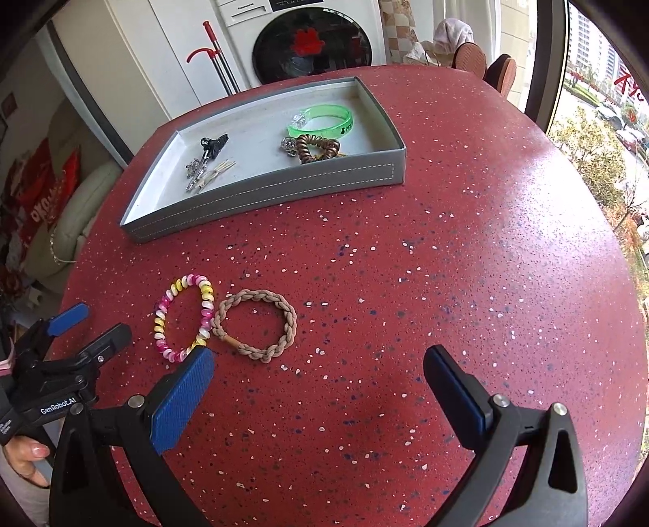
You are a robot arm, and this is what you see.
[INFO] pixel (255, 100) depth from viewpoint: 28.5 cm
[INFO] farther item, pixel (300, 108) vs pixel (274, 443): pixel (300, 108)
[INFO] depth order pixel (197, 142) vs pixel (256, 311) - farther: pixel (197, 142)
